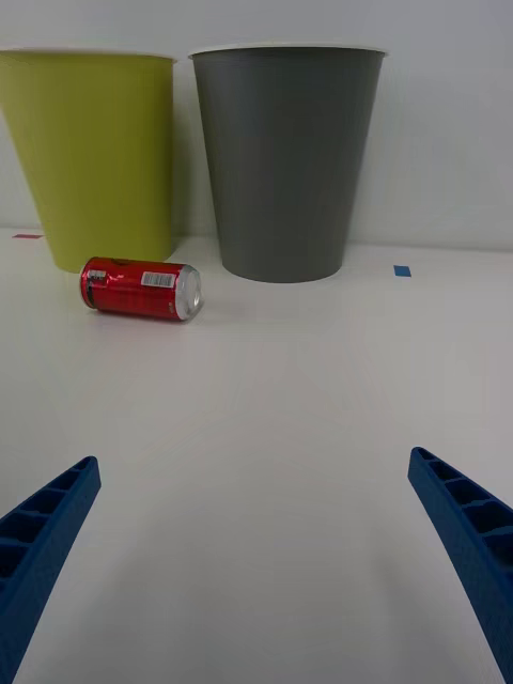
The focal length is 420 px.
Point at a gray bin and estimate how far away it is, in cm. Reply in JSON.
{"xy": [285, 148], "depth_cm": 40.5}
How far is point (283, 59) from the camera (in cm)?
35.8
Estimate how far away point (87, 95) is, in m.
0.399
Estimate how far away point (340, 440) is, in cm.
26.4
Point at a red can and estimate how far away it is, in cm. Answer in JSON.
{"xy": [120, 285], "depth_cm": 38.6}
